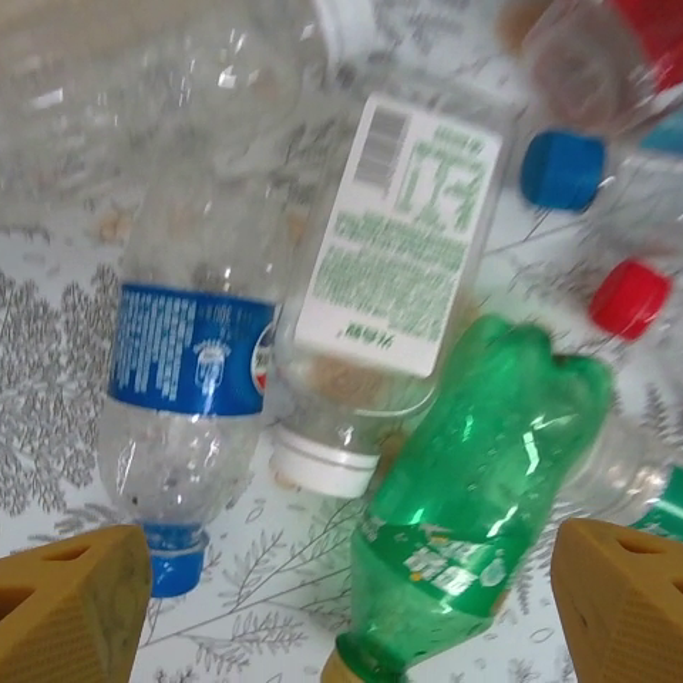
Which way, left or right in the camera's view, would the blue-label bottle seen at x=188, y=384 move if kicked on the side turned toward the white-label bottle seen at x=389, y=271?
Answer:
left
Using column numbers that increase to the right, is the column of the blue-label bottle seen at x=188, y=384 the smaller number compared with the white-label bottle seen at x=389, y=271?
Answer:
yes
